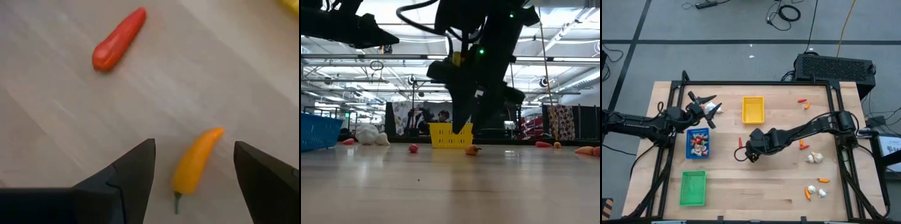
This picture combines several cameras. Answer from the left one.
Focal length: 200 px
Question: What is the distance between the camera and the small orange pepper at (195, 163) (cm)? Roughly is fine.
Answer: about 13 cm

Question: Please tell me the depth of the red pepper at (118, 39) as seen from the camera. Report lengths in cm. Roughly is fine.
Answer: about 14 cm

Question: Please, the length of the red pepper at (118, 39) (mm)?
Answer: about 54 mm

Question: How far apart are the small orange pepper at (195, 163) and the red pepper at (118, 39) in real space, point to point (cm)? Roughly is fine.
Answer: about 10 cm

